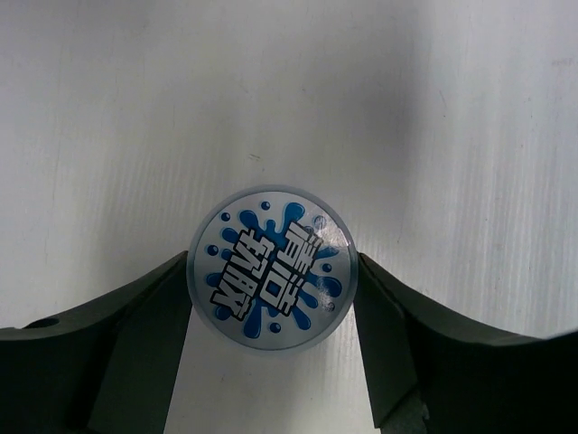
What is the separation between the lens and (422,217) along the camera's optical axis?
0.674ft

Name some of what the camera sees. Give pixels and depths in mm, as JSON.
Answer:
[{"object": "round blue-and-white roll", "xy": [271, 275], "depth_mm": 126}]

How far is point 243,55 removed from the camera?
204 millimetres

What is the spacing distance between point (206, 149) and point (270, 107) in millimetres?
44

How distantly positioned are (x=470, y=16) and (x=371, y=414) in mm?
236

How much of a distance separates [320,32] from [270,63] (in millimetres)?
35

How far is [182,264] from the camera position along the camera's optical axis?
0.122 m

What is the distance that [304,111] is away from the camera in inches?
8.04

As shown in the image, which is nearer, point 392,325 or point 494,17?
point 392,325

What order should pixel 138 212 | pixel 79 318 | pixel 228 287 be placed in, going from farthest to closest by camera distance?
pixel 138 212, pixel 228 287, pixel 79 318

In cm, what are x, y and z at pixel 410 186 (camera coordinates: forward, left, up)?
(20.6, -7.1, 2.1)

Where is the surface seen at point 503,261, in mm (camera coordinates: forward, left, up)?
(207, -127, -23)

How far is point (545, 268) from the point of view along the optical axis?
0.208 m

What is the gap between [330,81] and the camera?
206mm

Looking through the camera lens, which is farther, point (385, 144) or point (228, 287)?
point (385, 144)

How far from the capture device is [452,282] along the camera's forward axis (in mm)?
205

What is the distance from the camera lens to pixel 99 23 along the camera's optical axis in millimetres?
200

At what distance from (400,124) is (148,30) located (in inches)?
6.13
